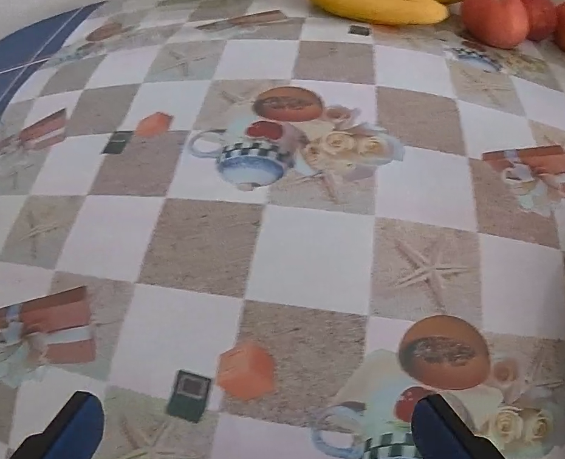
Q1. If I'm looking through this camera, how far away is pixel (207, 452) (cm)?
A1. About 15.5 centimetres

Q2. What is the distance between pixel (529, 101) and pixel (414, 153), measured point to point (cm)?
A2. About 14.9 centimetres

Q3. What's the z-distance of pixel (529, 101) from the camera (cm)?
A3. About 26.6 centimetres

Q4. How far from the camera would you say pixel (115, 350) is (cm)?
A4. About 18.5 centimetres

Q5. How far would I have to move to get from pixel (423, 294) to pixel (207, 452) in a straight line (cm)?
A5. About 13.9 centimetres

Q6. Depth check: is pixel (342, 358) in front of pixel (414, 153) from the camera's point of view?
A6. Yes

